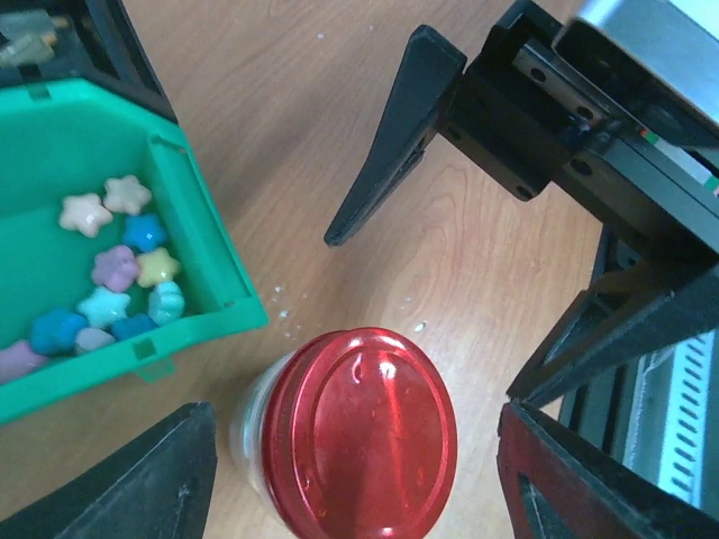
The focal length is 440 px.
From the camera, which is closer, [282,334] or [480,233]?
[282,334]

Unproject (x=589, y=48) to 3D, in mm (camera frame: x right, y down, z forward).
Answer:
(60, -57, 112)

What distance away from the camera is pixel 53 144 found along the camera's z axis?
0.636 feet

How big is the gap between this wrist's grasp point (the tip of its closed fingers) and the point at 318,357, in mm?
29

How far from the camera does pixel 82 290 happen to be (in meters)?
0.224

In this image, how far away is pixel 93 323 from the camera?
211mm

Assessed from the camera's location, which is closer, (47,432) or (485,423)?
(47,432)

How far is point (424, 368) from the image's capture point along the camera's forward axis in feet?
0.456

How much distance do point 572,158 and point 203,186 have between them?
175mm

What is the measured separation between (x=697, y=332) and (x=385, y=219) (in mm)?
194

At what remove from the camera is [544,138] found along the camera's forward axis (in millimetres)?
160

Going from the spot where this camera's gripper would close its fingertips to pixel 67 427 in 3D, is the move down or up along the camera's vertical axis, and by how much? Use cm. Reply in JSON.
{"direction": "down", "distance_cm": 4.0}

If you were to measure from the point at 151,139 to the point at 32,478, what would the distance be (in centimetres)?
16.7

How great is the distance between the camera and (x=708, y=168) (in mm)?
135

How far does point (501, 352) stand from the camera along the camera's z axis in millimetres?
299

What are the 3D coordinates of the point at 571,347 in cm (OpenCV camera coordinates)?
(7.7, 2.7, 15.6)

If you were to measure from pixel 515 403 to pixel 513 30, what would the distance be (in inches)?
4.73

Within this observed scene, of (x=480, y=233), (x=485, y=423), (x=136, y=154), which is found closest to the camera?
(x=136, y=154)

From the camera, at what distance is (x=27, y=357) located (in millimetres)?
197

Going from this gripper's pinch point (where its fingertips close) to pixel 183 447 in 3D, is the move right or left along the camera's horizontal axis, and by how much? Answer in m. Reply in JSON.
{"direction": "left", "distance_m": 0.032}

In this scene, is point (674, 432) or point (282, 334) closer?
point (282, 334)

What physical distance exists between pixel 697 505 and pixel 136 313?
1.299 feet

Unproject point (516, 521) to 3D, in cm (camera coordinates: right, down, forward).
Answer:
(3.2, 5.0, 8.7)

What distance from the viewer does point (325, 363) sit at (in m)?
0.120

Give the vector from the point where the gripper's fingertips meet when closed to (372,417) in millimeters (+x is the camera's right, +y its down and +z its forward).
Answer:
(4, 7, 28)

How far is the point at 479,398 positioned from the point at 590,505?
23.3cm

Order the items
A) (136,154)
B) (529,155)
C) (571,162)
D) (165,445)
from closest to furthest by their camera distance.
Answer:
1. (165,445)
2. (571,162)
3. (529,155)
4. (136,154)
